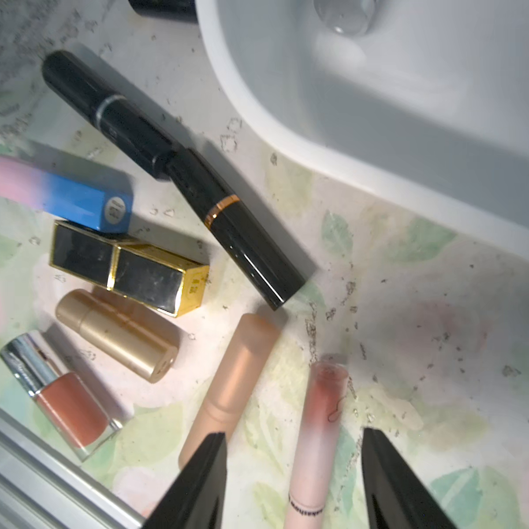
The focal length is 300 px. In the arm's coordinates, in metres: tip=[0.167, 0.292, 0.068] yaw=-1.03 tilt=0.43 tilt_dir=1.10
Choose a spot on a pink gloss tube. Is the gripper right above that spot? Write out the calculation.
Pink gloss tube: pixel (317, 426)
Going straight down, the gripper lands at: (310, 381)
Offset right in the picture ≈ 0.004 m
Offset up in the picture ≈ -0.019 m
Picture right, in the arm's axes = (cos(yaw), sin(yaw)) = (cos(-1.03), sin(-1.03)) = (0.515, -0.857)
Picture up, in the arm's axes = (-sin(yaw), cos(yaw)) = (0.857, 0.515)
Move = offset right · picture right + offset up · picture up = 0.004 · (0.515, -0.857) + (-0.019) · (0.857, 0.515) = (-0.014, -0.013) m
Goal = tip + move = (0.167, 0.292) + (-0.014, -0.013) = (0.153, 0.279) m
Length of the move = √((-0.014)² + (-0.013)²) = 0.019 m
Lined up (within 0.02 m)? 0.019 < 0.02, so yes
